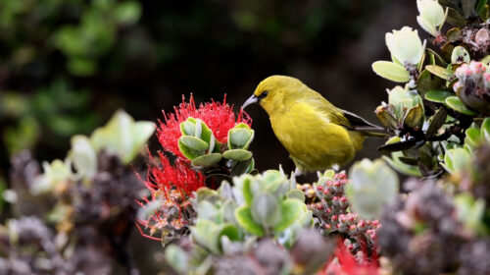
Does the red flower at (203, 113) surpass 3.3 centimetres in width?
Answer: Yes
